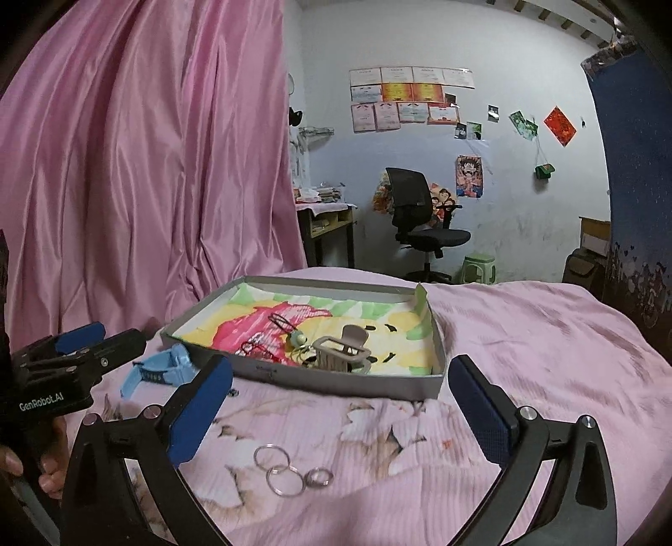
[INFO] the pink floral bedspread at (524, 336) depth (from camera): 0.32 m
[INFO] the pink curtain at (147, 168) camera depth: 0.50 m
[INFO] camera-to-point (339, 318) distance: 0.40 m
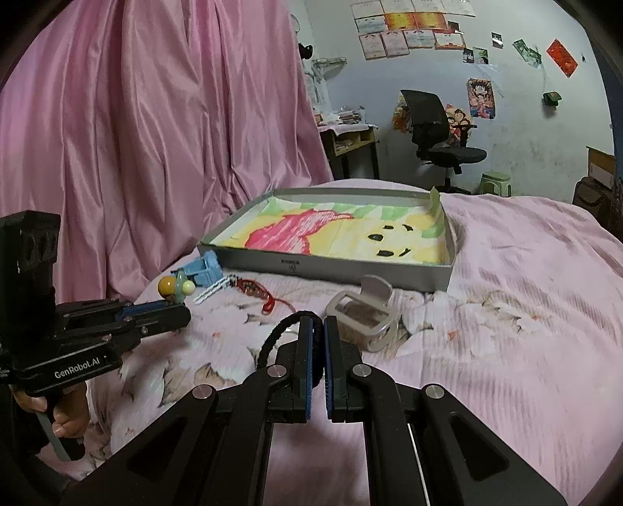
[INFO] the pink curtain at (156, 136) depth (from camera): 0.43 m
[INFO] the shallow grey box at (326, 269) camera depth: 0.26 m
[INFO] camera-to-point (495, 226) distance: 0.33 m
